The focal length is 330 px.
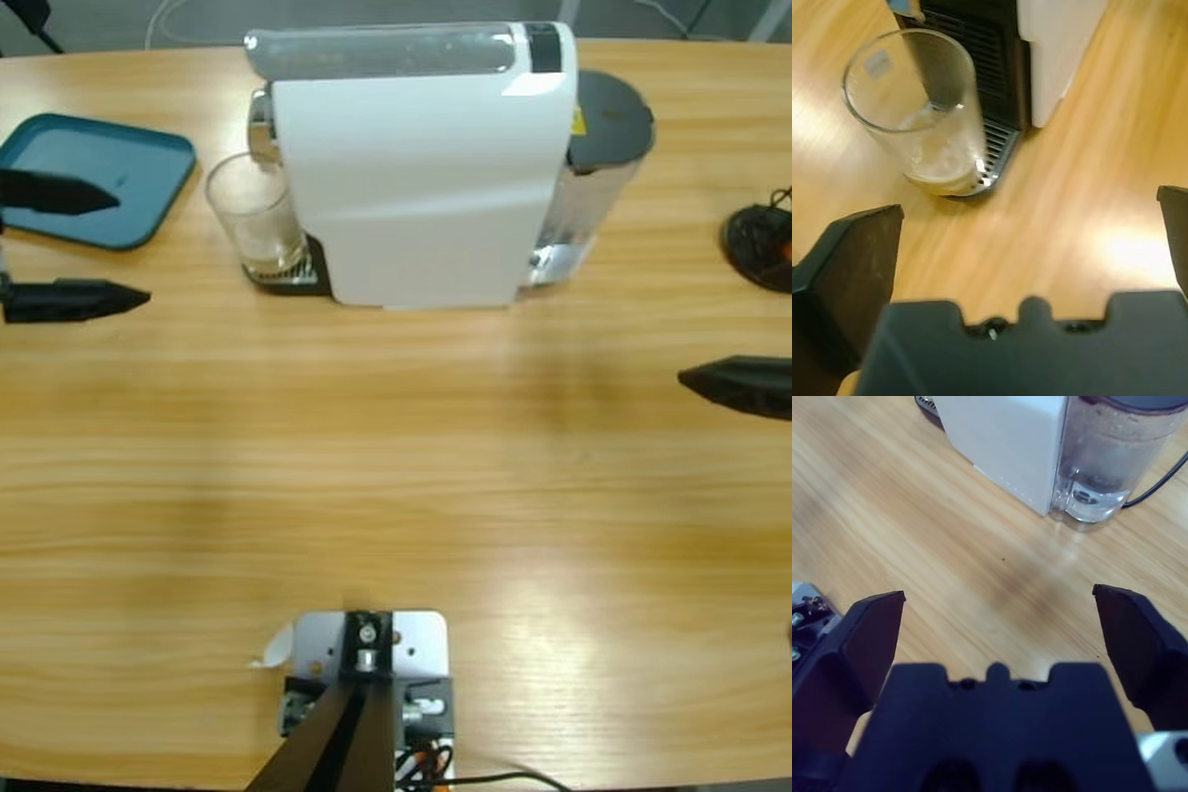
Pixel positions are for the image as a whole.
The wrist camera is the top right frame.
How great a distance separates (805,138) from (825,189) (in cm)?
5.9

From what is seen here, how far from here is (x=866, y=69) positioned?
0.210 metres

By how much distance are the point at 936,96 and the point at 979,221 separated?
0.336 ft

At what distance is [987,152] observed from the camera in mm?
263

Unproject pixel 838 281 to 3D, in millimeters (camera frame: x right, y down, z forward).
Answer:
(-37, 21, 84)

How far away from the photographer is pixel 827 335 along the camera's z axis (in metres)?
0.081

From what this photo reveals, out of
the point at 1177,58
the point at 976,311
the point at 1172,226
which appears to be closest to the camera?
the point at 1172,226

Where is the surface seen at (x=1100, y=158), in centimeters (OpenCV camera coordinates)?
(9.6, -3.4, 28.4)

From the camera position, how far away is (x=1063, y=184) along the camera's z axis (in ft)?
0.910

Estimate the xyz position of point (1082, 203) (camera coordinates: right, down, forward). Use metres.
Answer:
(0.076, 0.004, 0.268)

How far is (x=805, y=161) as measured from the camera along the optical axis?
0.313 meters

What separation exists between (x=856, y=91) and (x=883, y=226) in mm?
125

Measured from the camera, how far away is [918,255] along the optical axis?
264mm

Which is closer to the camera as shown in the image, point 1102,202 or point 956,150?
point 956,150

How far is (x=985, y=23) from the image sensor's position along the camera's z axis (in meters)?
0.200

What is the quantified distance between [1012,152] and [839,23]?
25.4cm

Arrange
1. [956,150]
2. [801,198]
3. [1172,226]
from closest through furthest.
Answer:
[1172,226] < [956,150] < [801,198]

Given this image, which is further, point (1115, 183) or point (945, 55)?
point (1115, 183)

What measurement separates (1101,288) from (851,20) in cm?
37.2

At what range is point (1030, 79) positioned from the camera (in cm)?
24.4

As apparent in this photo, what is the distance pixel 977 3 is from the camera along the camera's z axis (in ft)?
0.621

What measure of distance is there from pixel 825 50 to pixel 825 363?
0.365 metres
